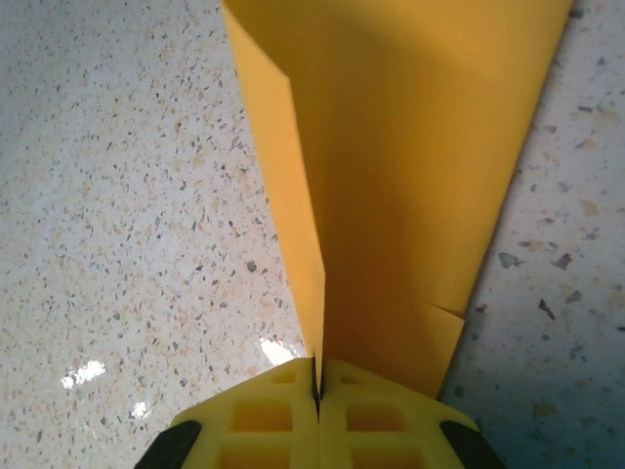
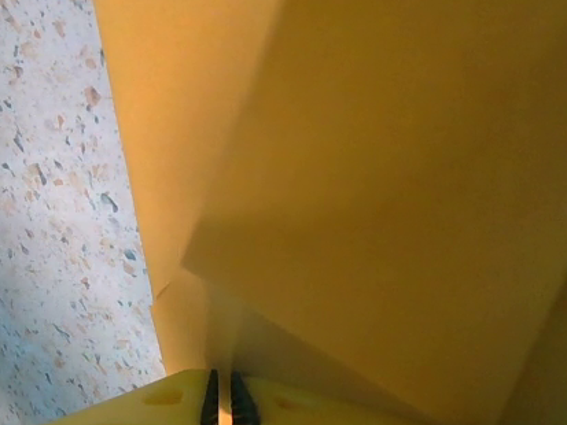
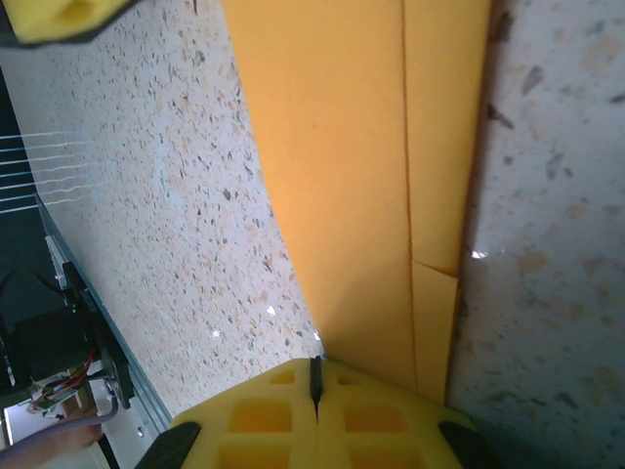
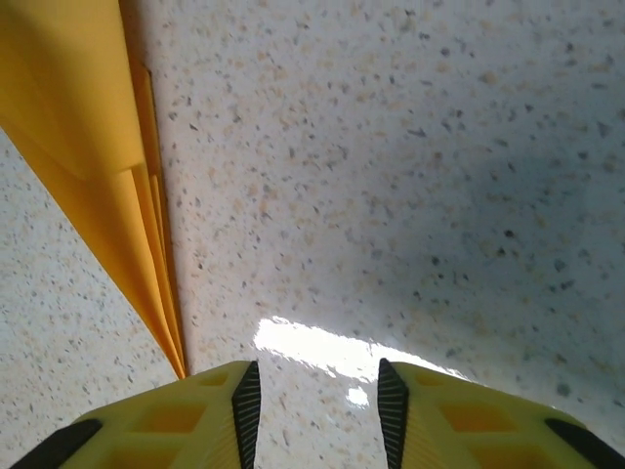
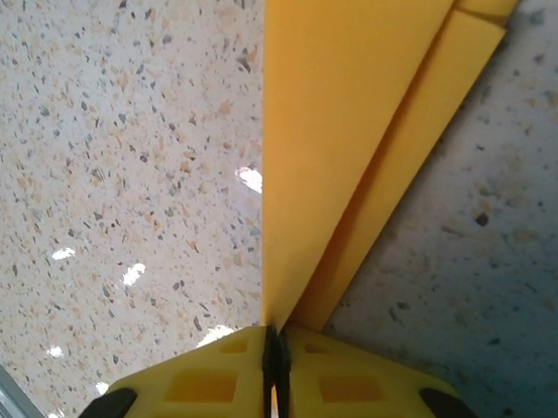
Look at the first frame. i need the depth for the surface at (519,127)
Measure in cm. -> 8.1
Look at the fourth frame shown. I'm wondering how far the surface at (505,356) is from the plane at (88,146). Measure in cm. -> 18.2
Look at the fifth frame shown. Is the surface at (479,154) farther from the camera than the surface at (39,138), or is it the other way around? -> surface at (39,138)
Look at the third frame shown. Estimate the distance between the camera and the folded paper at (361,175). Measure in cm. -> 6.5
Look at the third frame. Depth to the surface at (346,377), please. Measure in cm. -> 7.9
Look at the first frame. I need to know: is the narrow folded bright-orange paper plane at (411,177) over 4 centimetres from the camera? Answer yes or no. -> Yes
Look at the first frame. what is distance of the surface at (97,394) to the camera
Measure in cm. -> 15.0
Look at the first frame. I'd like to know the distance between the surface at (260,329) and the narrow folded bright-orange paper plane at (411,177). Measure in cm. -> 6.1
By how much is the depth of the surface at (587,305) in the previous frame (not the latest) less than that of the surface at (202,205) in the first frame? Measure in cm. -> 3.6
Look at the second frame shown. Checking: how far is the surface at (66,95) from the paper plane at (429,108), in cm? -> 6.4
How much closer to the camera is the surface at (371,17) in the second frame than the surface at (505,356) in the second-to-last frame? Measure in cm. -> 5.3
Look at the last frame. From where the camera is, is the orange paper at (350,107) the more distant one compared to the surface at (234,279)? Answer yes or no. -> No
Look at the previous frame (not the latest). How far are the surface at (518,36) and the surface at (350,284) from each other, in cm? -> 8.4
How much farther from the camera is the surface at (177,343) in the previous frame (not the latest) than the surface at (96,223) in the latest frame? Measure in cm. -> 4.1
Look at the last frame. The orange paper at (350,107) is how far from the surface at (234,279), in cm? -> 5.1
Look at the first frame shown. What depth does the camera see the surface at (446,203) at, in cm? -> 8.4
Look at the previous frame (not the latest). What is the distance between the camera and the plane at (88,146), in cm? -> 16.9
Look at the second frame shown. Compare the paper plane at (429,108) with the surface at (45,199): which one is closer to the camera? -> paper plane at (429,108)
